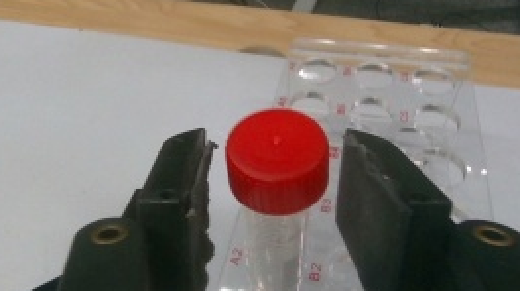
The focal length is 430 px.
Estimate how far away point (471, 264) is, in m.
0.061
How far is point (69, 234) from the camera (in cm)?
22.5
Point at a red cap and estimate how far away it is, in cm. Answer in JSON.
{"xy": [276, 142], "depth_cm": 8.5}
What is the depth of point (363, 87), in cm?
18.1
